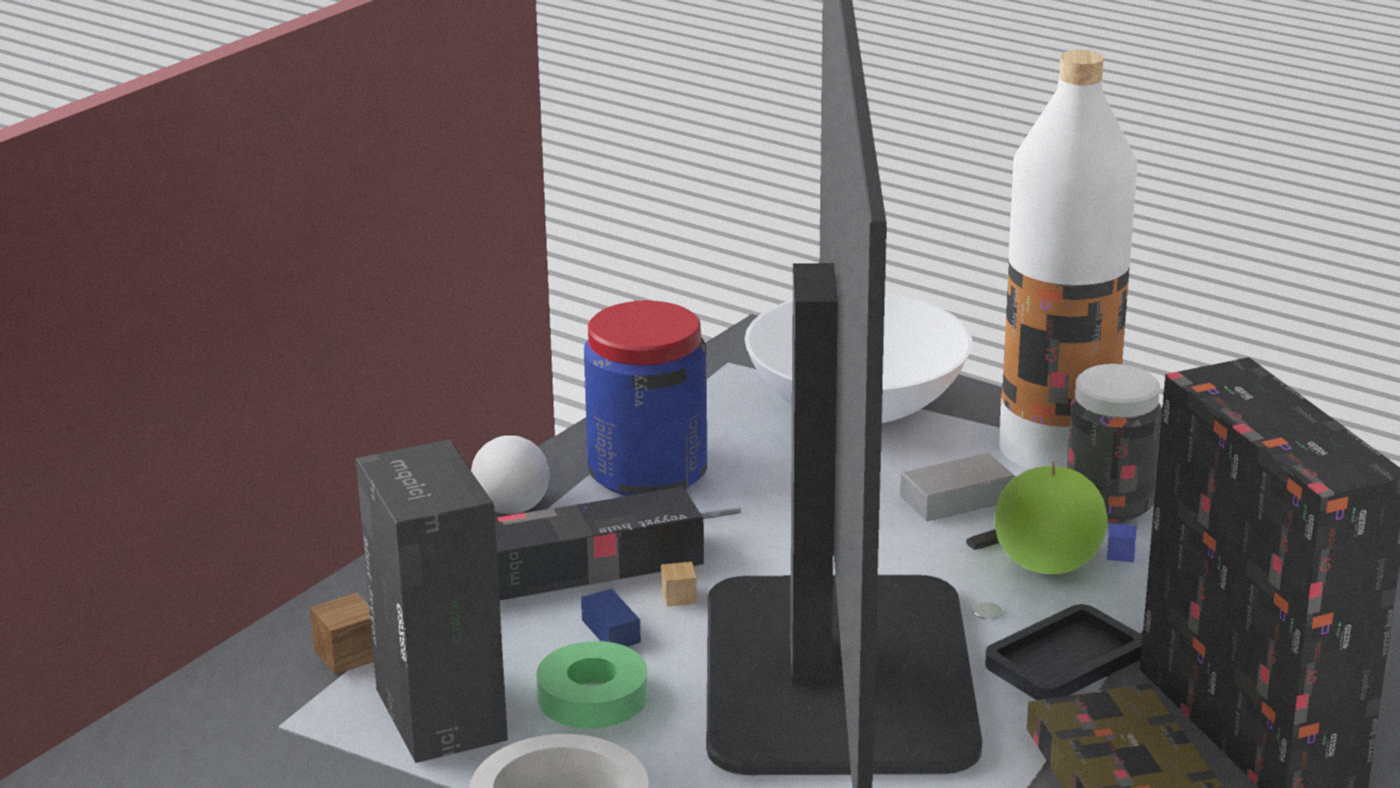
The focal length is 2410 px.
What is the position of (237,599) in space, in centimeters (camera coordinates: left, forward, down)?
(37.7, 196.2, 16.7)

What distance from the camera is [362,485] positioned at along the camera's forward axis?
4.823 ft

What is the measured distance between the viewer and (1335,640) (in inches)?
54.42

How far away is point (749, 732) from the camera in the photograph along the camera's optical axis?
1.488 meters

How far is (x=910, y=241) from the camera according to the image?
407.5cm

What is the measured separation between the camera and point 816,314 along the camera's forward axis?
55.61 inches

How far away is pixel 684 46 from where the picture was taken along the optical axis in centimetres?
498.5

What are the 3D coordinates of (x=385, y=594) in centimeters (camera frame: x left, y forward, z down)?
(19.2, 146.7, 12.2)

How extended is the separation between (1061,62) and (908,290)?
2210mm

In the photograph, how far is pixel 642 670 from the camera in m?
1.534

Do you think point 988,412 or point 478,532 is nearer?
point 478,532

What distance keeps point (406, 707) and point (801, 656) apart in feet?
0.820

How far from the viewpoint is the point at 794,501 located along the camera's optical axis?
1.470 m

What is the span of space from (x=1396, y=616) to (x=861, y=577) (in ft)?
1.885

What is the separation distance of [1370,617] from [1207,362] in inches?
90.88

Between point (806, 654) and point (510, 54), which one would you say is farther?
point (510, 54)

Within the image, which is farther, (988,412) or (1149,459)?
(988,412)
